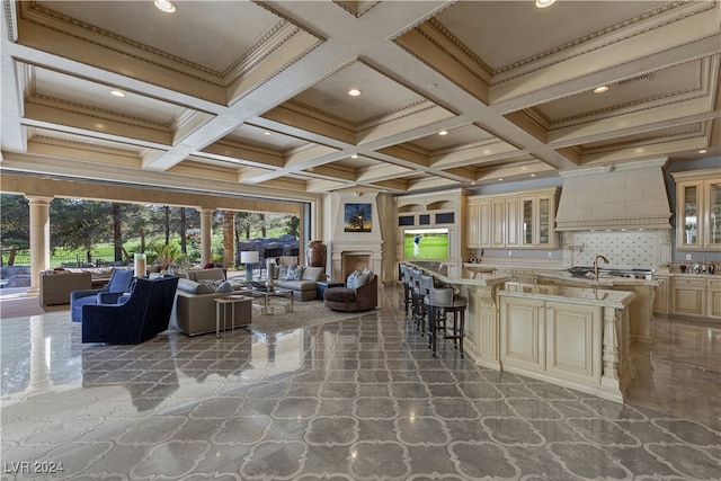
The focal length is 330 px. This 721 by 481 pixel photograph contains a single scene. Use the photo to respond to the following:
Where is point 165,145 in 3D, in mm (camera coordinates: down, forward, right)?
(-1595, 5629, -3295)

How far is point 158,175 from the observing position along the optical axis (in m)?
7.64

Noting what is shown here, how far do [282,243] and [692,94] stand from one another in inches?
629

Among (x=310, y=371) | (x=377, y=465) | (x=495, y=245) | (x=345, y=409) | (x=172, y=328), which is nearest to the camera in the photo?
(x=377, y=465)

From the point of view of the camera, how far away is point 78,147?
6.32 m

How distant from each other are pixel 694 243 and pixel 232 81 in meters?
7.97

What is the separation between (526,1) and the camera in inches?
104

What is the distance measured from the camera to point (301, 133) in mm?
4992

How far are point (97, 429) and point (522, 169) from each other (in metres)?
7.98

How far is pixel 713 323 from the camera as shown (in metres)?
5.59

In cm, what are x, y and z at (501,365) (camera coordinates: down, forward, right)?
(138, 368, 156)

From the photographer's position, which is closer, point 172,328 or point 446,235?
point 172,328

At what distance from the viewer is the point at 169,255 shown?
10.4 meters

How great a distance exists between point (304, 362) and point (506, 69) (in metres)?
4.05

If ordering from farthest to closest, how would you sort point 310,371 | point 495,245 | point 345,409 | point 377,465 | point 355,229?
point 355,229 → point 495,245 → point 310,371 → point 345,409 → point 377,465

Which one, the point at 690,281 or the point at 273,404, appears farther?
the point at 690,281

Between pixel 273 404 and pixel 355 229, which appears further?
pixel 355 229

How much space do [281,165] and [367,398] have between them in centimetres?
544

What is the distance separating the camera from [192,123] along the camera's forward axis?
16.3 ft

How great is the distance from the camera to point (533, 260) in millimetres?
8125

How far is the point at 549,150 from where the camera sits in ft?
18.7

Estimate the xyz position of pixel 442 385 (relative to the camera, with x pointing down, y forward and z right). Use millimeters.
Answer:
(1437, 3303, 808)

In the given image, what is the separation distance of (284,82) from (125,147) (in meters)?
5.18
